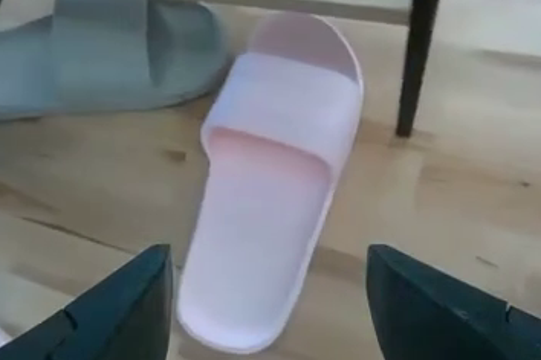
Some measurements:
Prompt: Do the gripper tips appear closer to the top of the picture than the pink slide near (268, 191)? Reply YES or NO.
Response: NO

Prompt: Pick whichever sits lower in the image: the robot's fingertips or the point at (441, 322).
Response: the point at (441, 322)

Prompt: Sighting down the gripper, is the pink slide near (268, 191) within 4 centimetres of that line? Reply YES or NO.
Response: NO

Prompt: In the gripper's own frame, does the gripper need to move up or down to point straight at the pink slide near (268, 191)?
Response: down

